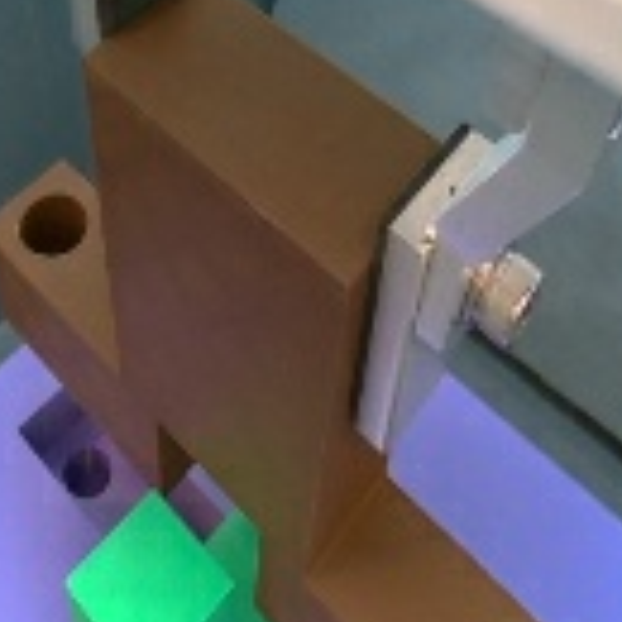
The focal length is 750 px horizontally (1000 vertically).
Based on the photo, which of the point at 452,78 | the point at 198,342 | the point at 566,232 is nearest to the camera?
the point at 198,342

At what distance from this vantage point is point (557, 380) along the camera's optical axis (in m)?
0.365

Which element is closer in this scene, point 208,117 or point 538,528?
point 208,117

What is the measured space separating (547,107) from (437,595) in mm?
91

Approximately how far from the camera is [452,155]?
0.117 metres

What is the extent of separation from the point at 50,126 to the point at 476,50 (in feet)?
0.682

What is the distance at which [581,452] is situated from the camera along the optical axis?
0.357 meters

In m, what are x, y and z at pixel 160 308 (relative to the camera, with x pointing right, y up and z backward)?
(-0.030, 0.000, -0.148)

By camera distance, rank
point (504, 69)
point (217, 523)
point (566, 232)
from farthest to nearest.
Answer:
1. point (566, 232)
2. point (217, 523)
3. point (504, 69)

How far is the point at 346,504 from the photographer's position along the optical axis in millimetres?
158

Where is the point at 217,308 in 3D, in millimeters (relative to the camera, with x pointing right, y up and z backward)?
(-17, 0, -133)

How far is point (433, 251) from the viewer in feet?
0.347

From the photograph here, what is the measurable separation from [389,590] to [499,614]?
0.023 metres

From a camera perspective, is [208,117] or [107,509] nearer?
[208,117]

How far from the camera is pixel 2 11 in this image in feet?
1.044

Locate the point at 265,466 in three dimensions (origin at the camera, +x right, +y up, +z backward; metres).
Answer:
(-0.009, -0.023, -0.147)

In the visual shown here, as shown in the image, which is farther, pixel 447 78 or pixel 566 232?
pixel 447 78

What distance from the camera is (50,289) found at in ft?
0.630

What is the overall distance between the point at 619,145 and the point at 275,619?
10.22 inches

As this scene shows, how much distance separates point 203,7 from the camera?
0.460ft

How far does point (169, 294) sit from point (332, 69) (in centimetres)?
4.3

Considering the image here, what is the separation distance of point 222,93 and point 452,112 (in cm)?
28.1

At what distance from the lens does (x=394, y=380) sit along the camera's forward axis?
0.393 ft
